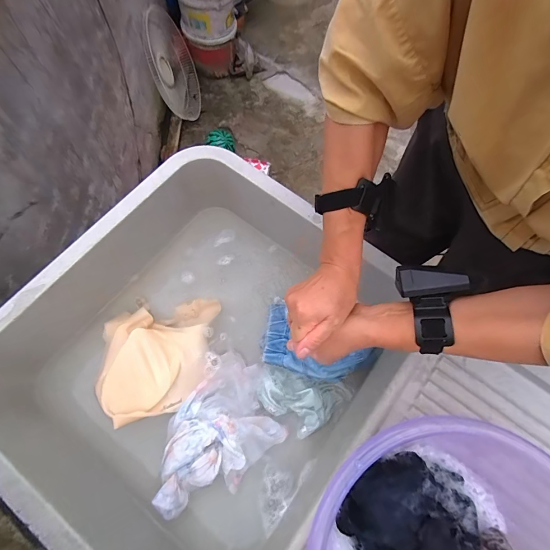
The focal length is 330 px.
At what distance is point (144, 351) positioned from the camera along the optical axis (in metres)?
0.57

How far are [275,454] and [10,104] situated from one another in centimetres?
84.6

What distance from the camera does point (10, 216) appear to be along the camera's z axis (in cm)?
66.7

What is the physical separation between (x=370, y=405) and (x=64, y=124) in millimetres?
974

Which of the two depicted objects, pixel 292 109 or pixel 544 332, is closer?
pixel 544 332

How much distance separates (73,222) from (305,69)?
62.57 inches

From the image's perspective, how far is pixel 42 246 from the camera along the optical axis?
77.4cm

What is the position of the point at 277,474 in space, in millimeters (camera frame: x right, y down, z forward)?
(4, 315, 522)

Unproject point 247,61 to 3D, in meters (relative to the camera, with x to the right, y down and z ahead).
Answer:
(-0.148, -1.147, 1.766)

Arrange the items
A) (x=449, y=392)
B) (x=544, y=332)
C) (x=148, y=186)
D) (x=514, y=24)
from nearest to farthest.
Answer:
1. (x=514, y=24)
2. (x=544, y=332)
3. (x=449, y=392)
4. (x=148, y=186)

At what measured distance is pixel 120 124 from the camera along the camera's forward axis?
1.16 meters

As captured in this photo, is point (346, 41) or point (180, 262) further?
point (180, 262)

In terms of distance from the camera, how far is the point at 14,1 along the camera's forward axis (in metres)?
0.67

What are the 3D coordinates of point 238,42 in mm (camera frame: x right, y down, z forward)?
(-189, -1204, 1706)

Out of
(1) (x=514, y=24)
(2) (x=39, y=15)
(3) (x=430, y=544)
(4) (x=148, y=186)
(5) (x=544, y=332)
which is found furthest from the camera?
(2) (x=39, y=15)

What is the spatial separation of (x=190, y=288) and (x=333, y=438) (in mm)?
375

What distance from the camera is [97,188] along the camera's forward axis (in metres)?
1.01

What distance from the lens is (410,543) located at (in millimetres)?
348

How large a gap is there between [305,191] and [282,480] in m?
1.23

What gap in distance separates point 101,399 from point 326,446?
37.6 cm

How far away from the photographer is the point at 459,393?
0.48 metres

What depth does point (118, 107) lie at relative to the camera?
114.4cm

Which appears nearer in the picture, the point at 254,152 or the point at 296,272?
the point at 296,272
